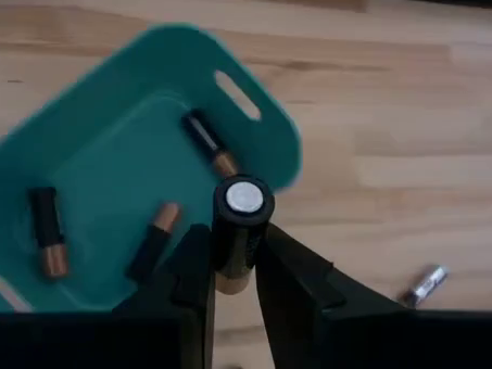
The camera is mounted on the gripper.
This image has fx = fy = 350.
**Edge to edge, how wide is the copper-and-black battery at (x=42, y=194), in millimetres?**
13 millimetres

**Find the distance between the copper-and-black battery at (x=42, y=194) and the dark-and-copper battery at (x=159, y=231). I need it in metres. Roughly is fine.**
0.07 metres

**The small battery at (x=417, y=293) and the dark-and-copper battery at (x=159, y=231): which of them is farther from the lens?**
The small battery

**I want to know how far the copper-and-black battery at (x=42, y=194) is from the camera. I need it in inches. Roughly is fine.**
7 inches

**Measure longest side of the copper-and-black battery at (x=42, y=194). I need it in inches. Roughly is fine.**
2 inches

